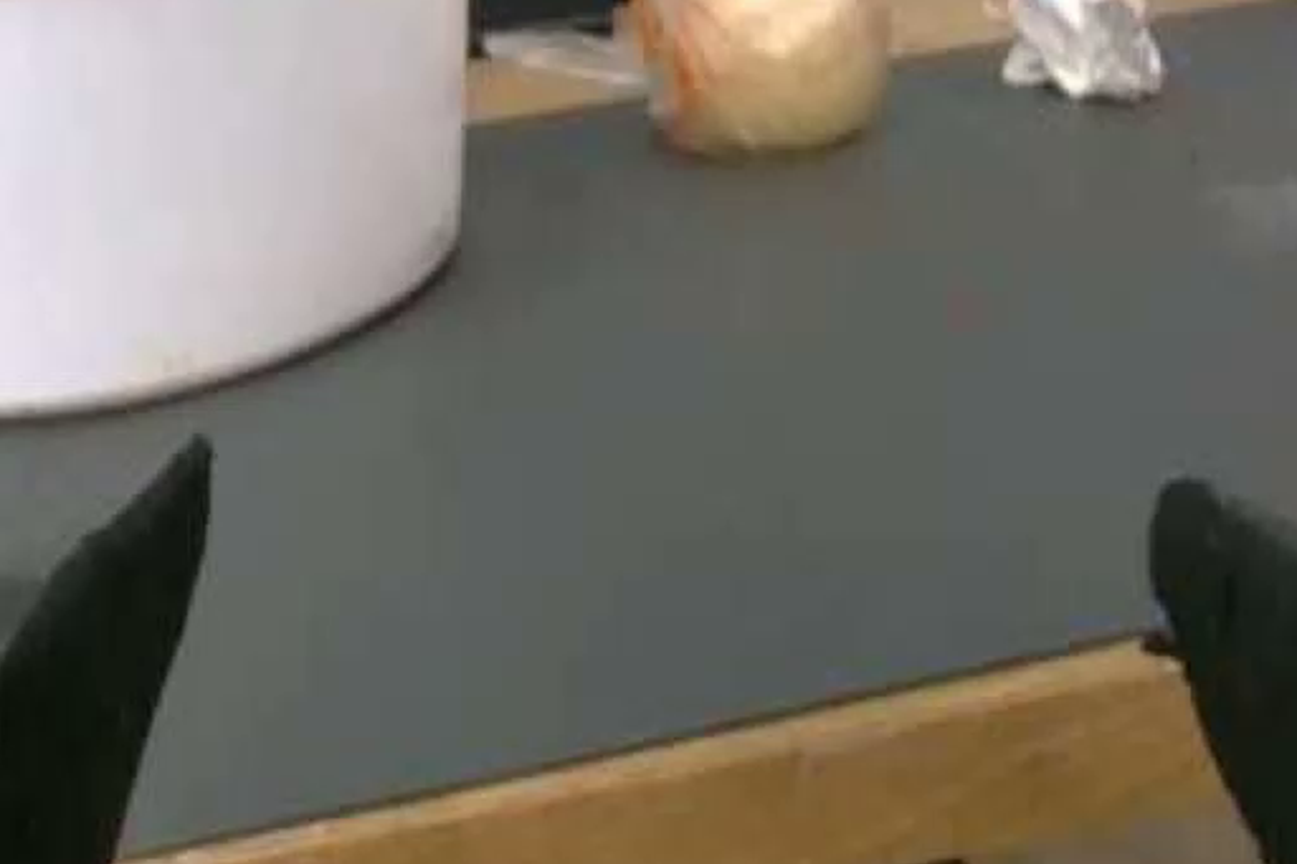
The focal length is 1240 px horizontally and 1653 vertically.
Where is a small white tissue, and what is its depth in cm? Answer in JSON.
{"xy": [1085, 41], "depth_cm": 45.7}
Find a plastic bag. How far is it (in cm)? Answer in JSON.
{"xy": [756, 3], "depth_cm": 42.6}
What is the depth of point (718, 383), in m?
0.29
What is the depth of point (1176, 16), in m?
0.58
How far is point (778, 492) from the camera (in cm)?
24.9
